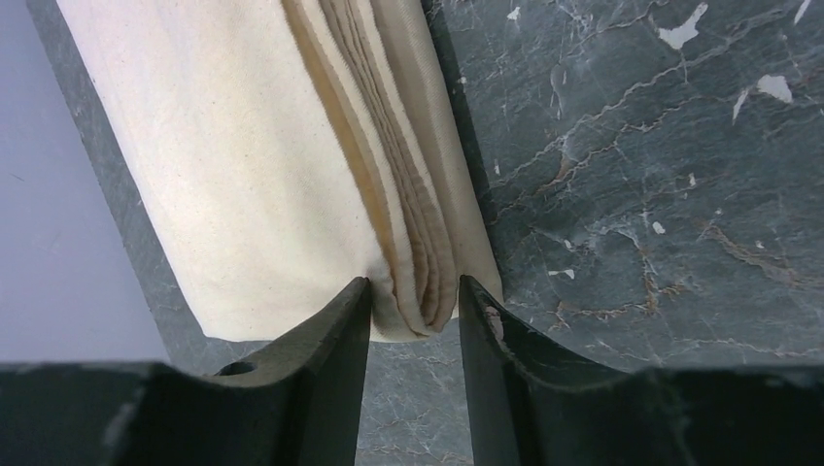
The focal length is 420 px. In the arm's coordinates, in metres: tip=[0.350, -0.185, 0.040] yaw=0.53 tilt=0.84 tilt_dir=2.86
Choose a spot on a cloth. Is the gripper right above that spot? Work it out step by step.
Cloth: pixel (273, 97)
Going straight down, the gripper lands at: (413, 286)
Gap right in the picture ≈ -0.052 m
Gap up in the picture ≈ 0.065 m
Picture right, in the arm's axes = (cos(yaw), sin(yaw)) = (cos(0.53), sin(0.53)) = (0.863, 0.506)
Picture up, in the arm's axes = (-sin(yaw), cos(yaw)) = (-0.506, 0.863)
Move = gap right × picture right + gap up × picture up = -0.052 × (0.863, 0.506) + 0.065 × (-0.506, 0.863) = (-0.078, 0.030) m
Goal = tip + move = (0.350, -0.185) + (-0.078, 0.030) = (0.272, -0.155) m
Length of the move = √((-0.078)² + 0.030²) = 0.084 m
Lined up (within 0.02 m)? 0.084 ≥ 0.02, so no
